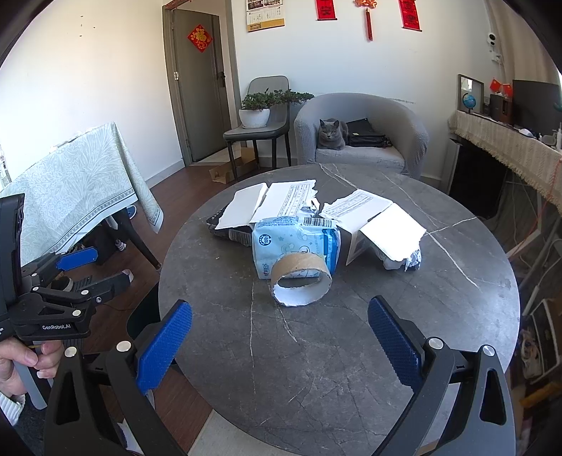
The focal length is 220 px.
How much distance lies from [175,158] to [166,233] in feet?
4.400

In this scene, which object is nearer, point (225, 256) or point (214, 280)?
point (214, 280)

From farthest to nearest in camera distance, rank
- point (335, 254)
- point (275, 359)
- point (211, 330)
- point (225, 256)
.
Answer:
point (225, 256) → point (335, 254) → point (211, 330) → point (275, 359)

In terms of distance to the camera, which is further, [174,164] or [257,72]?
[174,164]

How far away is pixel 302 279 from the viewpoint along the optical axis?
20.3 centimetres

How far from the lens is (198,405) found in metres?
0.460

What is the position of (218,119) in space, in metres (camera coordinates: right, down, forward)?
(-0.808, -1.429, 2.520)

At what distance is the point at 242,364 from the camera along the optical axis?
0.138m

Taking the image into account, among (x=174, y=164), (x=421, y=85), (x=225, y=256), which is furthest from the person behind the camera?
(x=174, y=164)

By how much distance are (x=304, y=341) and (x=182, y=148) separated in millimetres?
2570

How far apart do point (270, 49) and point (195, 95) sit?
121.0 centimetres

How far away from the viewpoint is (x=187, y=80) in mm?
1908

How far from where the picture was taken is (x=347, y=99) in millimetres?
1278

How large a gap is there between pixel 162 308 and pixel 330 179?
1.116ft

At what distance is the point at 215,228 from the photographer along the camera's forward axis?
25.8 centimetres

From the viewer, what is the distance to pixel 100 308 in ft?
2.443

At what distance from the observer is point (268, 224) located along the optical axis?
0.183m

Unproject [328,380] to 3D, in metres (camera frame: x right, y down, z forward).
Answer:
(0.034, 0.107, 0.124)

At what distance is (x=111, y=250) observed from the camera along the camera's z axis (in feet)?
3.478

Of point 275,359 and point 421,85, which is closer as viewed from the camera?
point 275,359

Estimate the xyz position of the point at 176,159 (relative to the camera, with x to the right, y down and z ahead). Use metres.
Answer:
(-1.175, -0.781, 2.195)

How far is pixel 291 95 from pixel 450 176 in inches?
49.03

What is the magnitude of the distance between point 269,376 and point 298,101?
5.145 ft
